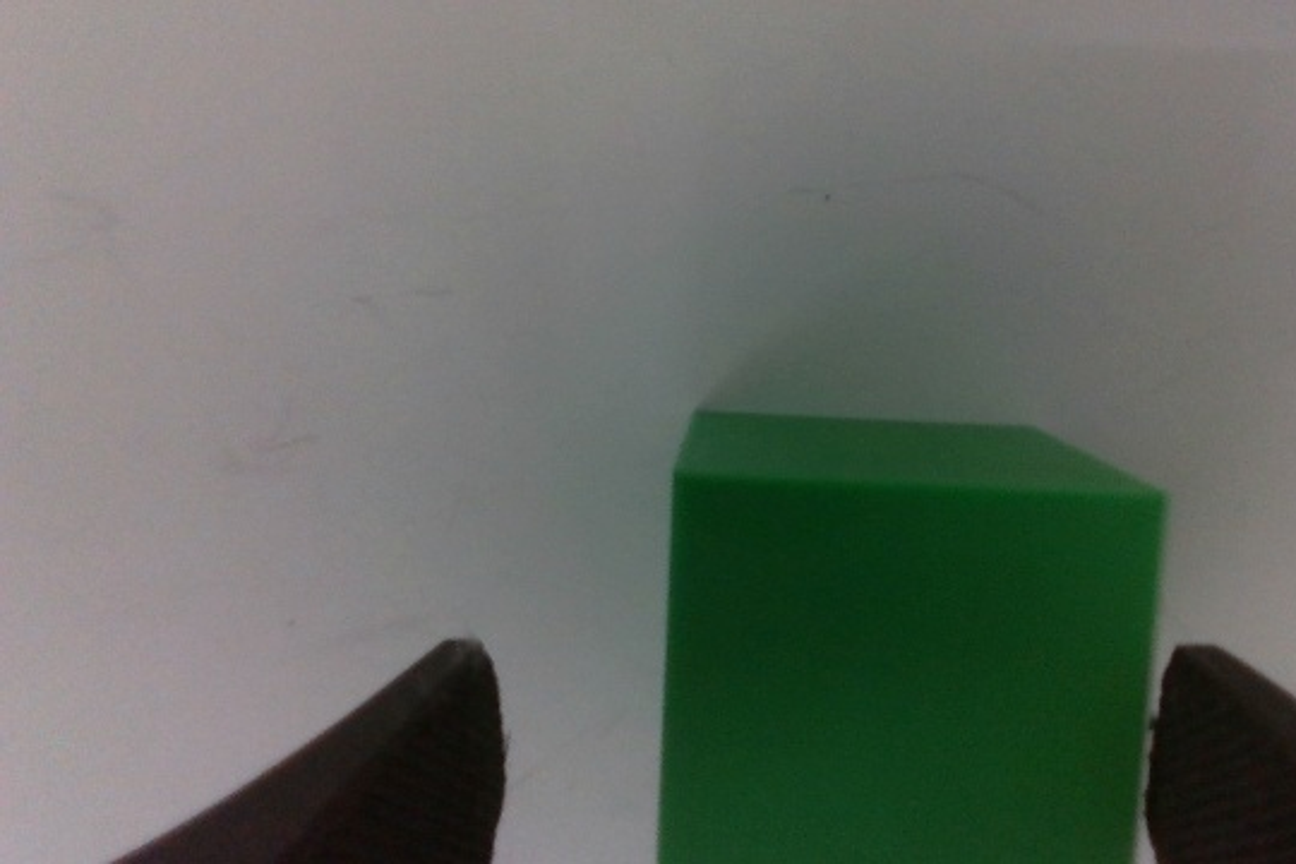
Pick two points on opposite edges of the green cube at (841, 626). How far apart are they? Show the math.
Physical size ≈ 5.4 cm
Opposite edges: (669, 621), (1156, 637)
Apparent size = sqrt((1156 - 669)^2 + (637 - 621)^2) = 487 px
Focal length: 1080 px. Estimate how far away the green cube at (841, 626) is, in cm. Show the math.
Distance from the camera = focal length * physical size / apparent size = 1080 * 5.4 / 487 = 12.0 cm
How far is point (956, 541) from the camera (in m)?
0.113
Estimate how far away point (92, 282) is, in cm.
16.2
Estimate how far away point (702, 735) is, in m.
0.113
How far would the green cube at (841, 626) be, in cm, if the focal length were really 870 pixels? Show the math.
Distance from the camera = focal length * physical size / apparent size = 870 * 5.4 / 487 = 9.6 cm
